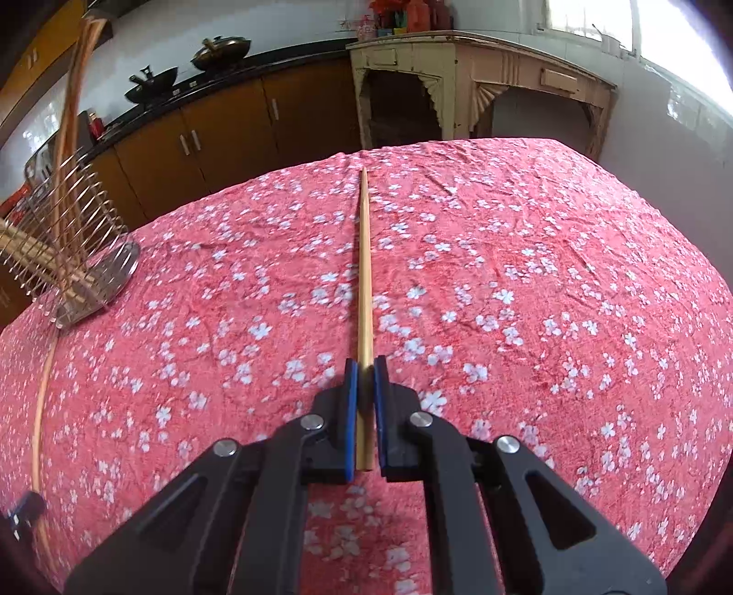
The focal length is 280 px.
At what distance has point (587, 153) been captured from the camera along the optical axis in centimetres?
71.2

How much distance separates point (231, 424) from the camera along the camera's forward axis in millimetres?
112

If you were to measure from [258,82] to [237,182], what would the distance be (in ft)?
1.593

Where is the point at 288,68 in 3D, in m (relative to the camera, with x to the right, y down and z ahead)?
(-0.317, -0.951, 0.843)

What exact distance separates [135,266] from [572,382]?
32.7 centimetres

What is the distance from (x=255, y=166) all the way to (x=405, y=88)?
782 millimetres

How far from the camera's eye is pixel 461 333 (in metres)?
0.137

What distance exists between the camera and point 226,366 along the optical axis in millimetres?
133

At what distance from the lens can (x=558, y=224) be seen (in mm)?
196

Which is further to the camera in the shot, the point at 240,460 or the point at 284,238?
the point at 284,238

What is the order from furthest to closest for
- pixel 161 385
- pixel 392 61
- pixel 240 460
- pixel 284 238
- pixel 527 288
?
pixel 392 61
pixel 284 238
pixel 527 288
pixel 161 385
pixel 240 460

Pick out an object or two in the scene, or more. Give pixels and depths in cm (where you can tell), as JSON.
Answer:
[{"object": "silver wire utensil basket", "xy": [87, 274]}, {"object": "bench", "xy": [526, 256], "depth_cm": 17.1}]

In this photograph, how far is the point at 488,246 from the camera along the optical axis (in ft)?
0.592

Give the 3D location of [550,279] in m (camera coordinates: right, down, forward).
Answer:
(0.121, -0.012, 0.155)

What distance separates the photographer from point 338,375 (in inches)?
5.02

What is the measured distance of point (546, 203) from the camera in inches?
8.54

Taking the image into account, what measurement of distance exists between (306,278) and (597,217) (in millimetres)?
282

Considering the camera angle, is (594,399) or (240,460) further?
(594,399)
